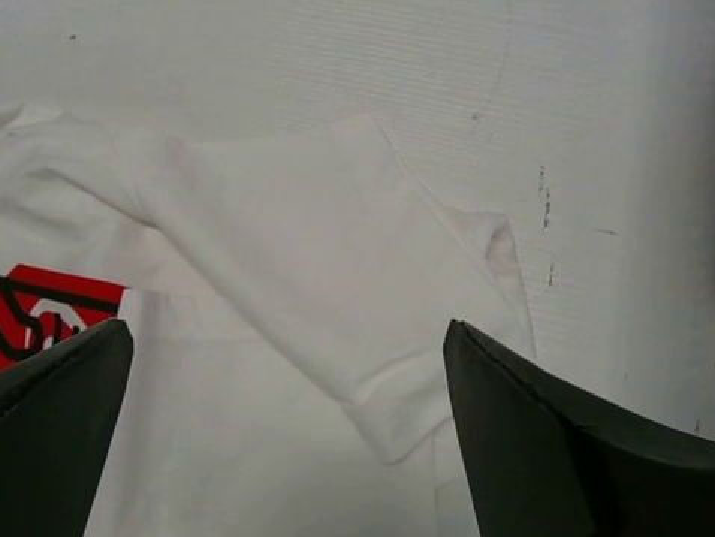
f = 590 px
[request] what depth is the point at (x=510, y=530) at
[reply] Roughly 106mm.
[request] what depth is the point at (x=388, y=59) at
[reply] Roughly 354mm.
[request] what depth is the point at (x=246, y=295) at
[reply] Roughly 328mm.
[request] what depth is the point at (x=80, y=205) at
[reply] Roughly 341mm.
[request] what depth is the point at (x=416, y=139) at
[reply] Roughly 343mm.
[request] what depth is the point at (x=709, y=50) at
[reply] Roughly 342mm.
